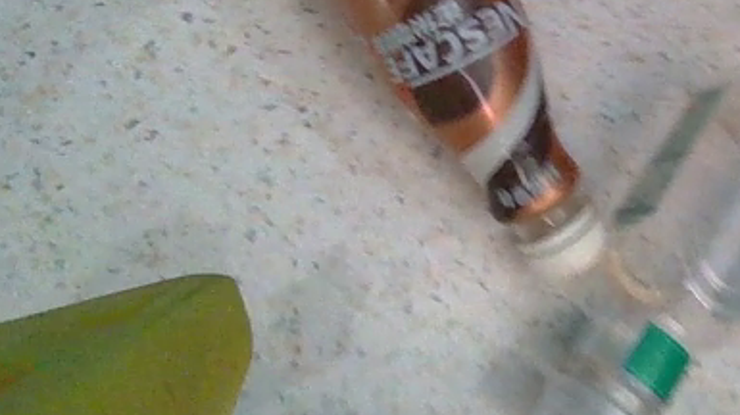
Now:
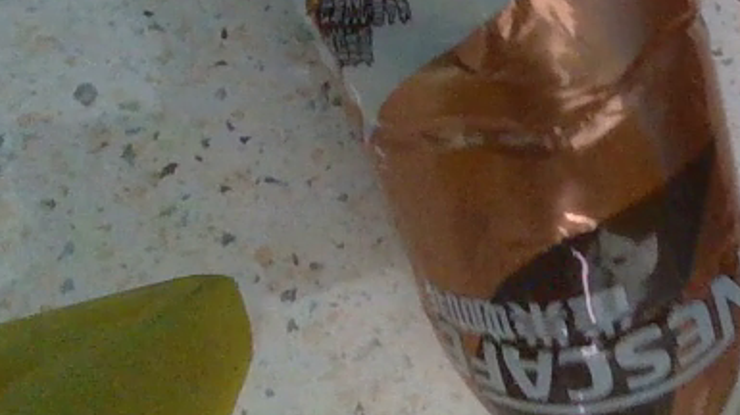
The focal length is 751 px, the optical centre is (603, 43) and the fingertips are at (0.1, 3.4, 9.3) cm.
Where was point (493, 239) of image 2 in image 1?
out of view
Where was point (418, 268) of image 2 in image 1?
[369, 31]
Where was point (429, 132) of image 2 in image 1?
out of view
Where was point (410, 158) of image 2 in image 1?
out of view
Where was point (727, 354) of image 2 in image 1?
[517, 43]
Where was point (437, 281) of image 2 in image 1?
[377, 32]
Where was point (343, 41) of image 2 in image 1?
out of view
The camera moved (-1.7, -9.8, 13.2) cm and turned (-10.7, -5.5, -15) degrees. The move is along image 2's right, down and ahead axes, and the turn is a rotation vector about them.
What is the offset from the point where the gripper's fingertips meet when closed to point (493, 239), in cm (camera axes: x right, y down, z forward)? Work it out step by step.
Same point in image 1: out of view, so can't triangulate
Depth by eye ≈ 9.8 cm
Right of the camera = (x − centre x) × depth / focal length = (493 − 603) × 9.8 / 751 = -1.4 cm
Down from the camera = (y − centre y) × depth / focal length = (239 − 43) × 9.8 / 751 = 2.6 cm
Offset = (right, down, depth) − fingertips = (-1.4, 2.6, 9.8) − (0.1, 3.4, 9.3) = (-1.5, -0.8, 0.5) cm
If I closed now, would that point be between the fingertips? maybe
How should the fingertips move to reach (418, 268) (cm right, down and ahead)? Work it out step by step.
Same point in image 1: (369, 31)
Lens distortion: small
Corrected for the turn = (369, 31) rotated by (10.7, 5.5, 15) degrees = (469, -160)
Parallax in y = -160 − 268 = -428 px
Pixels from centre = -160 − 43 = -203 px
Depth = (focal length × move down − pixels from centre × move ahead) / parallax = (751 × (-9.8) − (-203) × 13.2) / (-428) = (-7359.8 − (-2679.6)) / (-428) = -4680.2 / (-428) = 10.9 cm
Right of the camera = (x − centre x) × depth / focal length = (418 − 603) × 10.9 / 751 = -2.7 cm
Down from the camera = (y − centre y) × depth / focal length = (268 − 43) × 10.9 / 751 = 3.3 cm
Offset = (right, down, depth) − fingertips = (-2.7, 3.3, 10.9) − (0.1, 3.4, 9.3) = (-2.8, -0.1, 1.6) cm
If I closed now, would that point be between the fingertips? maybe
